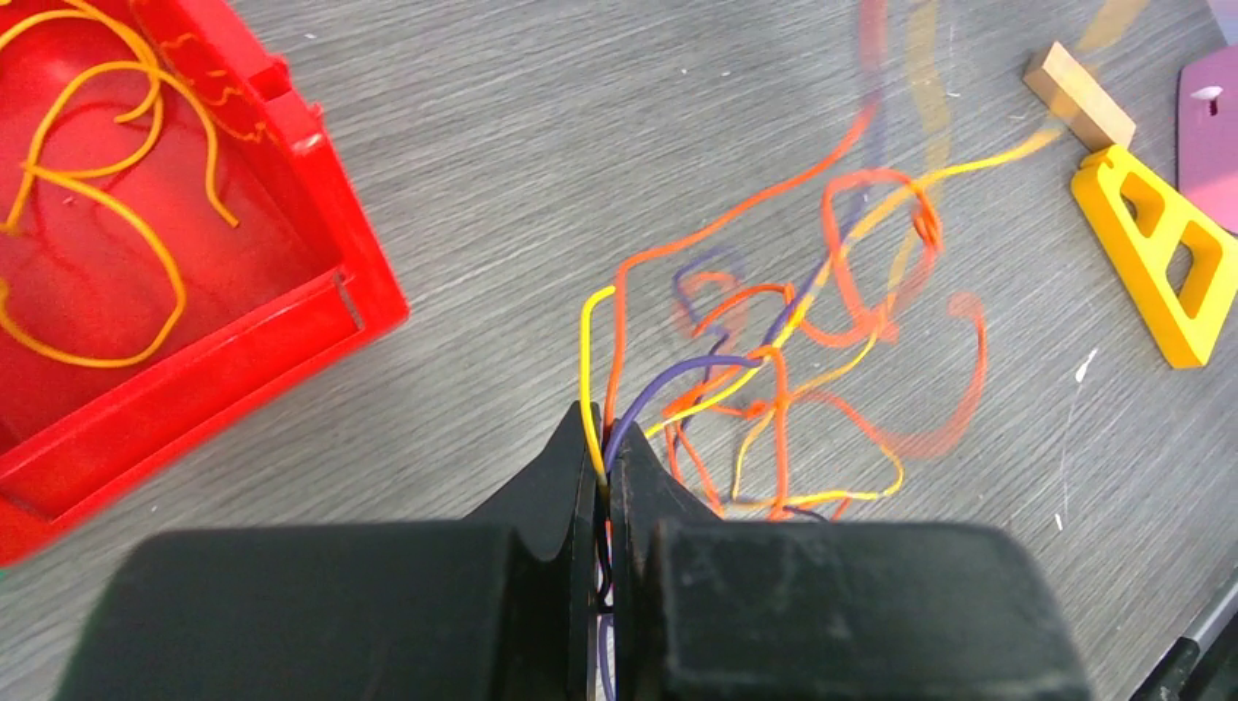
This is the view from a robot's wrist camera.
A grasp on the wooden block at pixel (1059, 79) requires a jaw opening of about 0.029 m.
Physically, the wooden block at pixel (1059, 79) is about 0.071 m in length.
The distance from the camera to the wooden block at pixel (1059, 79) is 0.358 m.
